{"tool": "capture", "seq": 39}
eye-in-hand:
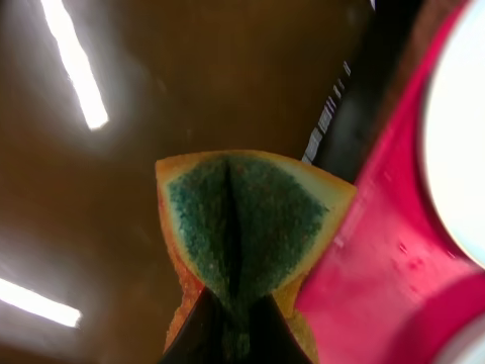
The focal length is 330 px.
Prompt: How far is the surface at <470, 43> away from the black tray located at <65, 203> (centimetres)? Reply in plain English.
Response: About 21.6 centimeters, straight-line.

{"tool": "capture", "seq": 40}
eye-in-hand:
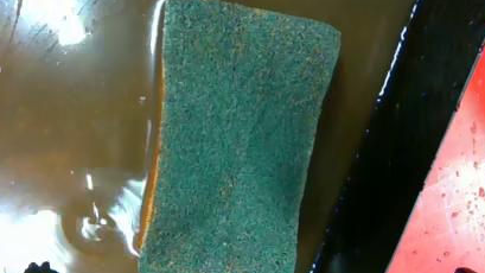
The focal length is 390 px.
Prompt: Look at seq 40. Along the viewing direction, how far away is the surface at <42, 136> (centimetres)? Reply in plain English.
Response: Looks like 14.1 centimeters.

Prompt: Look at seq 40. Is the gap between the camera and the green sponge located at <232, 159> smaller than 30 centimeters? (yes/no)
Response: Yes

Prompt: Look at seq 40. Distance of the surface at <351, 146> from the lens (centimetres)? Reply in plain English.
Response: Somewhere near 15.5 centimeters.

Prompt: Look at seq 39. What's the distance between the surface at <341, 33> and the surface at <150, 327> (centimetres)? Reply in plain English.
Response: About 18.1 centimeters apart.

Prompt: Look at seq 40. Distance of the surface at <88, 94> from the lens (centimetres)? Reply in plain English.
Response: Maybe 14.0 centimeters.

